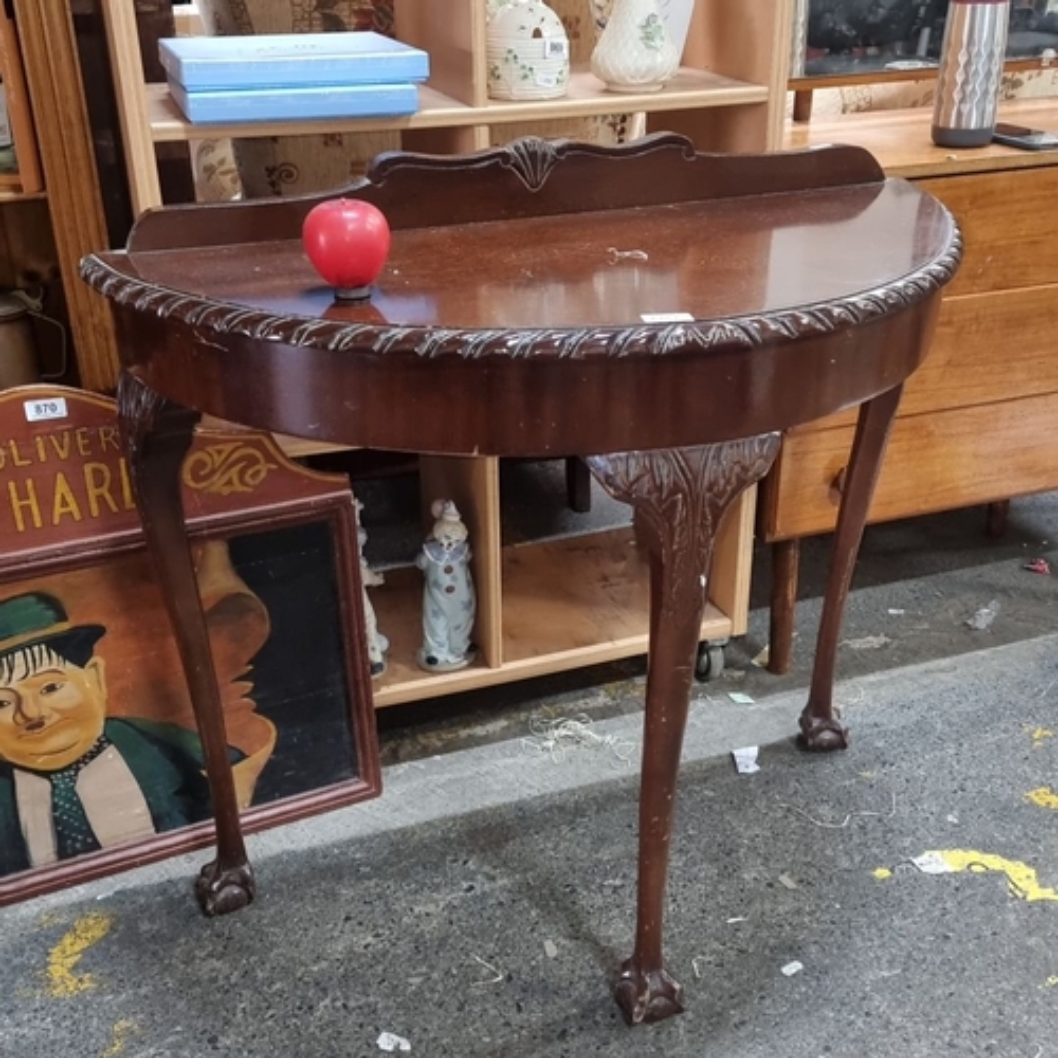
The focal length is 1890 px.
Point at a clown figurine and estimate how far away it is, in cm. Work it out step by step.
Location: (447, 593)
Endpoints: (447, 500), (447, 671)
Size in pixels = 671 − 500 = 171 px
Actual size ≈ 23.8 cm
Depth = focal length × actual size ÷ size in pixels = 1890 × 23.8 ÷ 171 = 263.1 cm
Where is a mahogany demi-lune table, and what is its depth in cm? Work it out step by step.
Location: (546, 375)
Endpoints: (121, 413), (927, 337)
Size in pixels = √((927 − 121)² + (413 − 337)²) = 810 px
Actual size ≈ 83.2 cm
Depth = focal length × actual size ÷ size in pixels = 1890 × 83.2 ÷ 810 = 194.1 cm
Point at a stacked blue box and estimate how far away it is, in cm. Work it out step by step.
Location: (293, 77)
Endpoints: (166, 73), (426, 77)
Size in pixels = √((426 − 166)² + (77 − 73)²) = 260 px
Actual size ≈ 30.5 cm
Depth = focal length × actual size ÷ size in pixels = 1890 × 30.5 ÷ 260 = 221.7 cm
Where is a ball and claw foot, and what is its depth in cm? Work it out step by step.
Location: (646, 995)
Endpoints: (618, 982), (682, 1008)
Size in pixels = √((682 − 618)² + (1008 − 982)²) = 69 px
Actual size ≈ 7.9 cm
Depth = focal length × actual size ÷ size in pixels = 1890 × 7.9 ÷ 69 = 216.4 cm
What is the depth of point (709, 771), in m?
2.639
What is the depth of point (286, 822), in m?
2.549
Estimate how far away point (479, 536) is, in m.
2.597
